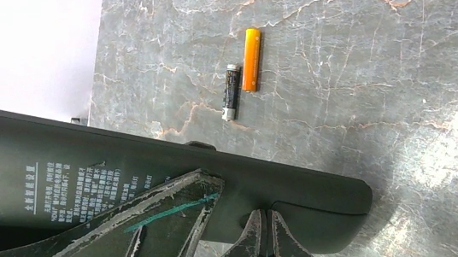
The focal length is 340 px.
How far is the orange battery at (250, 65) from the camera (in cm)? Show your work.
Real size ~ 4.3 cm
Endpoints: (249, 91), (253, 29)
Size in pixels = sqrt((253 - 249)**2 + (91 - 29)**2) = 62 px
Distance = focal length * real size / size in pixels = 340 * 4.3 / 62 = 23.6 cm
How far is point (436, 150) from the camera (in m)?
0.160
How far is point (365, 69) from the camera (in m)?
0.184
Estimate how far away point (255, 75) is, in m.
0.240
